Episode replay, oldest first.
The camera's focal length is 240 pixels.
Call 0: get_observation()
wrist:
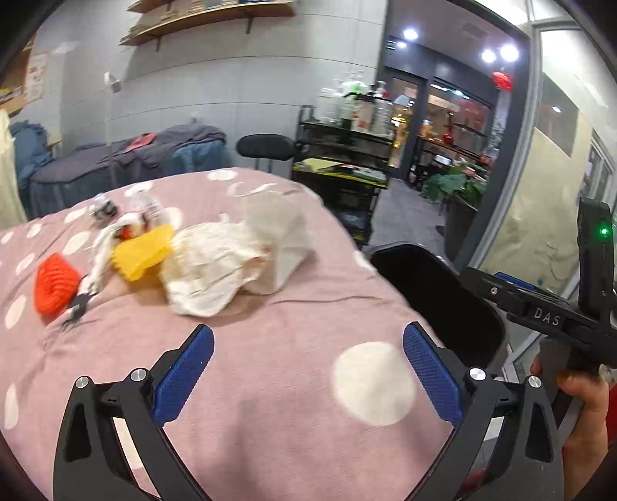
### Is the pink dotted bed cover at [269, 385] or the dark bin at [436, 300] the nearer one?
the pink dotted bed cover

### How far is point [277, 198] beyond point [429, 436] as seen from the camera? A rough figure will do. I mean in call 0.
11 cm

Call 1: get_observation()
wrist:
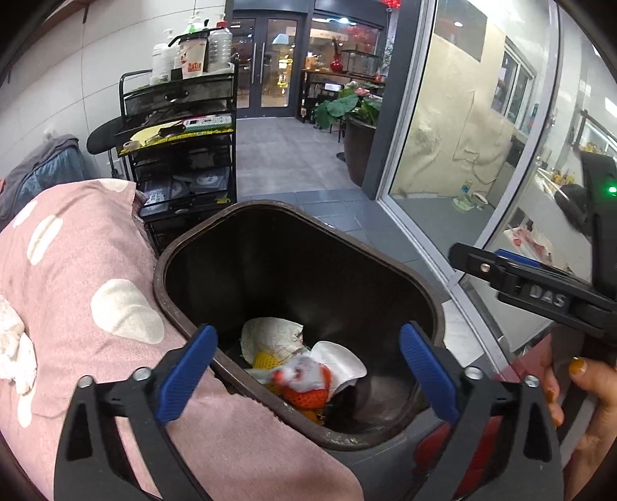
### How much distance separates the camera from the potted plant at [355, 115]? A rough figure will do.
175 cm

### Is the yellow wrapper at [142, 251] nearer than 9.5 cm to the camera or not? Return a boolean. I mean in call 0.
false

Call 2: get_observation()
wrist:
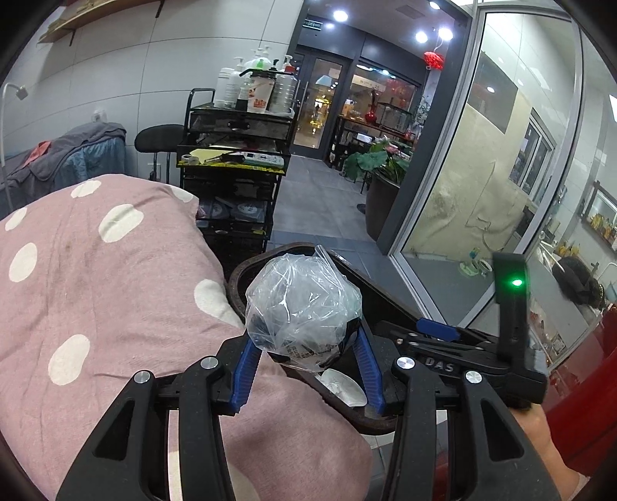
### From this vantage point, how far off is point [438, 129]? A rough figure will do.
116 cm

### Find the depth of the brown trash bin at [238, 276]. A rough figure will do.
31 cm

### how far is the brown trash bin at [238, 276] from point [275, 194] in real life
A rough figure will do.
56 cm

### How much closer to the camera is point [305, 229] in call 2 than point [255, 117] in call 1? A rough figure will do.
157 cm

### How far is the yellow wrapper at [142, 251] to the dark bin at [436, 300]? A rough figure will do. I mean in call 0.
54 cm

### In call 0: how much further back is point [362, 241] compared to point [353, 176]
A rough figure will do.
16 cm

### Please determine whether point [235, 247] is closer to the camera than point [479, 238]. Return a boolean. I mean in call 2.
true

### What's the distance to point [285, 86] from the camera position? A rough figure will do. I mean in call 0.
105 cm

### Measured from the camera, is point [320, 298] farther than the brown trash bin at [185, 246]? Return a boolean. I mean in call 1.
true

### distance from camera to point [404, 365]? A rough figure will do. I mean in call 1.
27 cm

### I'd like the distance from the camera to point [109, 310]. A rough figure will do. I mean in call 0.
18 cm

